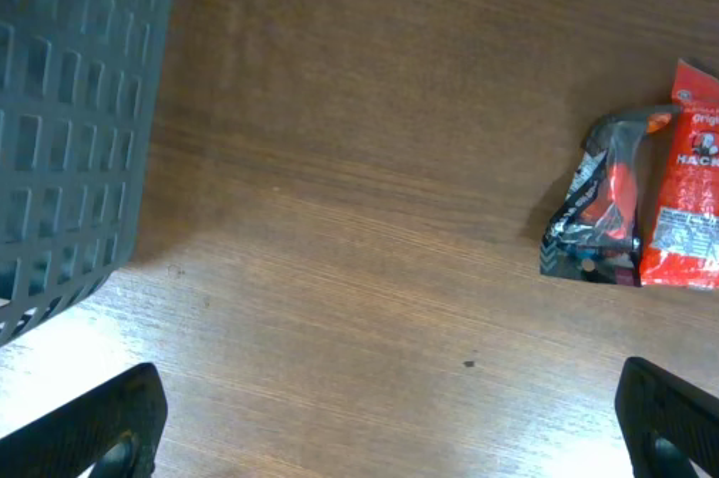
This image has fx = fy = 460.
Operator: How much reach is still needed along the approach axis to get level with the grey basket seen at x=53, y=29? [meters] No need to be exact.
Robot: 0.17 meters
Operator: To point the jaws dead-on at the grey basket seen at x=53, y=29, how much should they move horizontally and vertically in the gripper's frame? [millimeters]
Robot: 167 millimeters left, then 59 millimeters up
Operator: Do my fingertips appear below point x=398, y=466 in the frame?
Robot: no
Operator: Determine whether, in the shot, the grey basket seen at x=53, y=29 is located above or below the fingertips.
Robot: above
